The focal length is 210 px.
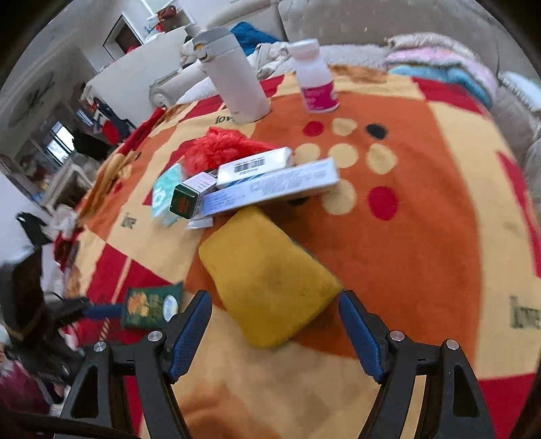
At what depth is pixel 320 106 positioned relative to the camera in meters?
0.236

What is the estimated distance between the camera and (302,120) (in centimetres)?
24.9

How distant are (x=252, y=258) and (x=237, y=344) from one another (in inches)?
2.69

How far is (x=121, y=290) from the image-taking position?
0.724 ft

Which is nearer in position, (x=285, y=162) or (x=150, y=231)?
(x=285, y=162)

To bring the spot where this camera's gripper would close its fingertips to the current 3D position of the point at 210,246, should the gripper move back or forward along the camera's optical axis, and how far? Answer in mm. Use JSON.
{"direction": "forward", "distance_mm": 26}

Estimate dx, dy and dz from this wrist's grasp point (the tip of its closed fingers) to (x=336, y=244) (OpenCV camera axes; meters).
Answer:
(0.047, -0.033, 0.023)

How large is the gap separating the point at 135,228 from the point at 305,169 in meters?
0.276

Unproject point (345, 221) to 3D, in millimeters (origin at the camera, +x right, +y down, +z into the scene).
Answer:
(58, -15, 158)

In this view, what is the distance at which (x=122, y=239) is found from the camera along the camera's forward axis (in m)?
0.280

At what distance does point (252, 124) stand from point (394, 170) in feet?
0.735

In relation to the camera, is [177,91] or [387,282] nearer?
[387,282]

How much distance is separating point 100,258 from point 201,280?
0.275m

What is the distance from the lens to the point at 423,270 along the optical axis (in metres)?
0.116

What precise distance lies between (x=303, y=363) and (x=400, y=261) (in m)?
0.096

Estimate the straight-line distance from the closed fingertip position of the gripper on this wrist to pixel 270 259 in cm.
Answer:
2.4

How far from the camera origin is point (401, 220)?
0.454 feet

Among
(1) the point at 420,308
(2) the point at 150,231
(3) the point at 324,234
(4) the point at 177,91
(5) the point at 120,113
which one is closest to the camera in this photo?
(1) the point at 420,308

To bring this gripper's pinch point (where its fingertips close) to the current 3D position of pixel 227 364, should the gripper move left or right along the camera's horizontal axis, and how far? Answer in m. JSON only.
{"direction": "left", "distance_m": 0.035}

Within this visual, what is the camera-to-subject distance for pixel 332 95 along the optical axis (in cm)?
22.4

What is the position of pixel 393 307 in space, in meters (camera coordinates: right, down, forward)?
(0.079, 0.044, 0.114)

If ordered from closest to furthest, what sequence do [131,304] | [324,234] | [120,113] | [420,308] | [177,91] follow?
[420,308], [324,234], [131,304], [120,113], [177,91]

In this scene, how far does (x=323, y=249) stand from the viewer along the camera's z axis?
15.4cm

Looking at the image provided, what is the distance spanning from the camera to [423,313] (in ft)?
0.338

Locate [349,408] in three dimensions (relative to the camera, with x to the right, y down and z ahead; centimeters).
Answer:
(4.8, 10.5, 9.2)

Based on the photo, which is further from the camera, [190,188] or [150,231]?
[150,231]

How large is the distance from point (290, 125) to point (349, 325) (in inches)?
10.00
